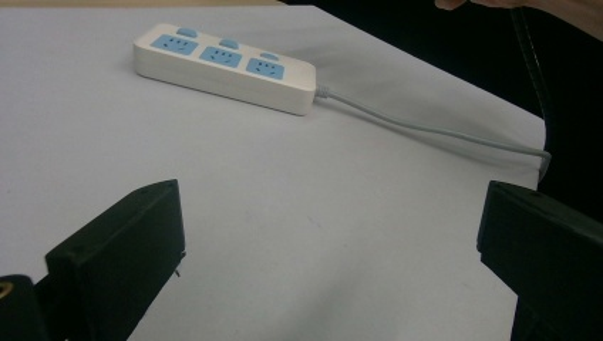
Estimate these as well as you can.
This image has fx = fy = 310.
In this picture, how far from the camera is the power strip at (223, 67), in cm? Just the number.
27.3

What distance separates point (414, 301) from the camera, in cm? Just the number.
18.3

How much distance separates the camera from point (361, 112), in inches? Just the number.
13.5

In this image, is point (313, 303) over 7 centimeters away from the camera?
yes

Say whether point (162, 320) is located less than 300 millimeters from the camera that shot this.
yes

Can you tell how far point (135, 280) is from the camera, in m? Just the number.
0.069

